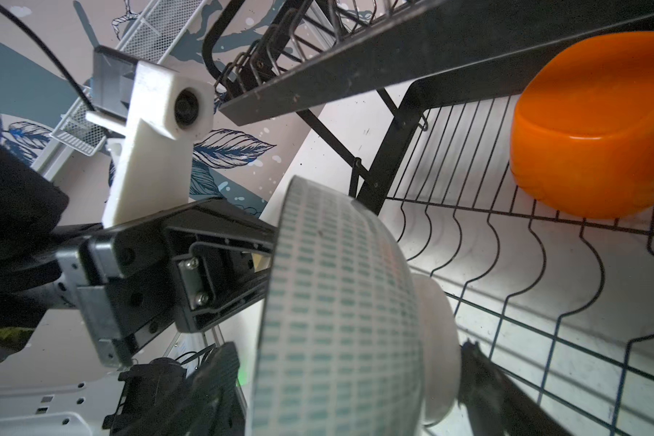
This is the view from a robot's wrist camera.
The gap between the jaw tips and the orange bowl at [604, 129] is about 19.8 centimeters.
